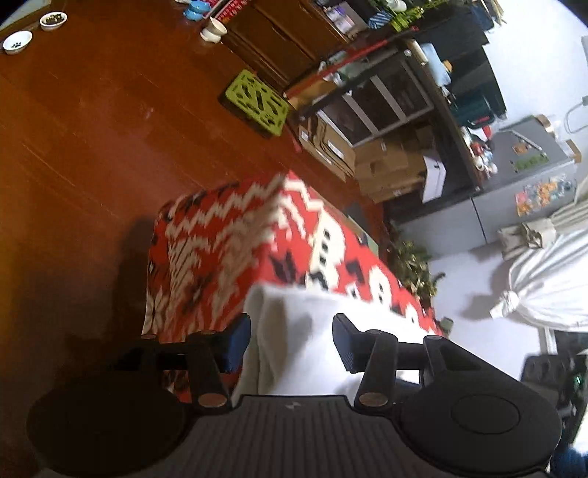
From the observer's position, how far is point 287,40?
107.9cm

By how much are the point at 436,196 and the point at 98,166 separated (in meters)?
1.787

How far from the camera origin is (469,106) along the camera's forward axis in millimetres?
1047

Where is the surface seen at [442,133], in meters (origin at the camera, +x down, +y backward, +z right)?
(-0.762, -1.411, 0.934)

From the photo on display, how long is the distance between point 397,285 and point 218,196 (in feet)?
0.987

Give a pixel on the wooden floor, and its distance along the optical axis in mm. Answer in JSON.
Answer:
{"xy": [92, 129], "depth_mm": 559}

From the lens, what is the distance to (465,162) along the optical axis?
51.46 inches

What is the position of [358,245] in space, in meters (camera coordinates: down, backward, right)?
(-0.012, -0.348, 0.084)

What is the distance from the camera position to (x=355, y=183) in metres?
1.662

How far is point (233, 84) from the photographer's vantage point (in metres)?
0.969

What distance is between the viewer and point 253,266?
0.219 meters

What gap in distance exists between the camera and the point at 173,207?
0.420 meters

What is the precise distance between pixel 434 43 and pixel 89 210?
61.25 inches

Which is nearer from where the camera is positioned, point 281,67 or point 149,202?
point 149,202

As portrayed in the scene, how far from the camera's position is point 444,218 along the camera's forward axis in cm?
162.9

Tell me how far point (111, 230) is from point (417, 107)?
1.737m

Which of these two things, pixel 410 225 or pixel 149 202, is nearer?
pixel 149 202

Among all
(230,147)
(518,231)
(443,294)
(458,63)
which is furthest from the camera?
(443,294)
